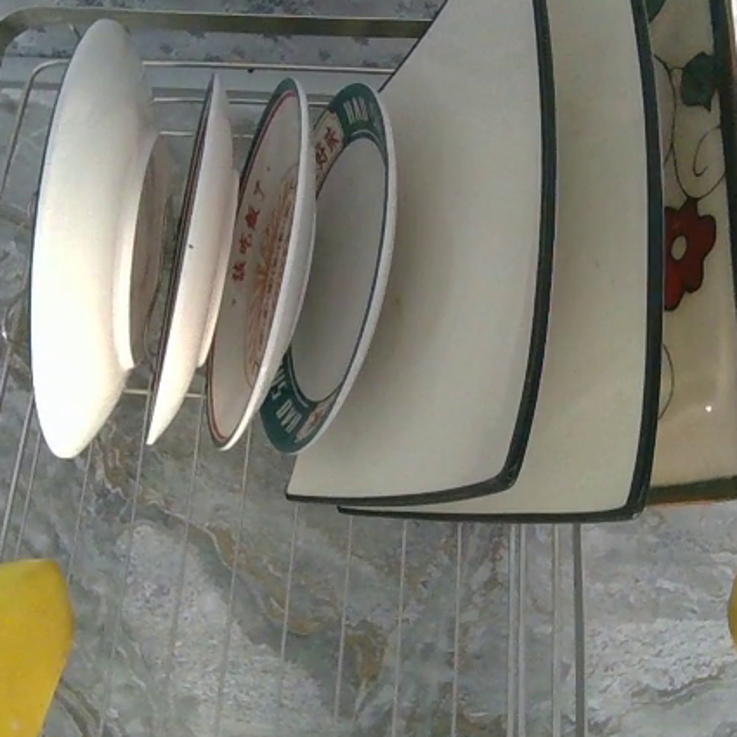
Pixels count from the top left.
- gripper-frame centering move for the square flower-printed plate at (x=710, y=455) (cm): right 9, down 5
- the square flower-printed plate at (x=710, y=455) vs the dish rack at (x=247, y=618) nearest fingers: square flower-printed plate
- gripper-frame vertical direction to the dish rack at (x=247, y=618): down
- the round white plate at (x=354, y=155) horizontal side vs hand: left
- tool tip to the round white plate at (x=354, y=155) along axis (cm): 26
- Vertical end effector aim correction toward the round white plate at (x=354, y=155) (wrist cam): up
